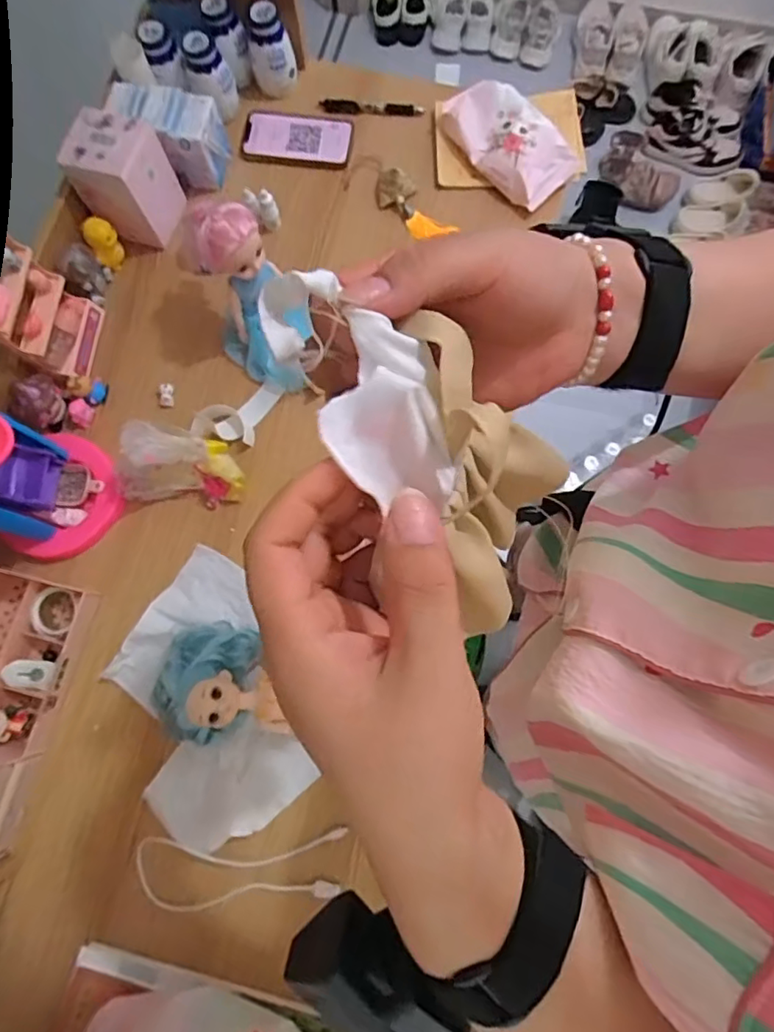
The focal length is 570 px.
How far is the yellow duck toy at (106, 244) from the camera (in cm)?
72.5
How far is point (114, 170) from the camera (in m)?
0.666
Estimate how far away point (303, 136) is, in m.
0.789
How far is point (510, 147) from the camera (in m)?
0.738
